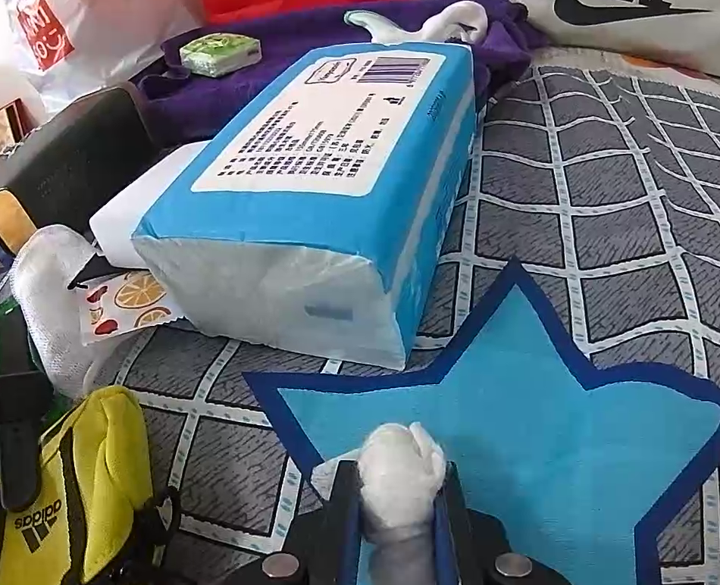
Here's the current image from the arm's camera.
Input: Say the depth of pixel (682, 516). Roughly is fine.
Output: Estimated at 95 mm.
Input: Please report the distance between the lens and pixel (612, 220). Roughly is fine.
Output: Depth: 179 mm.
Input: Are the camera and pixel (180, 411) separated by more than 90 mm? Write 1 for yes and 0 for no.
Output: 1
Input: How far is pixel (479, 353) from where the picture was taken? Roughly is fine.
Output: It's 149 mm away.
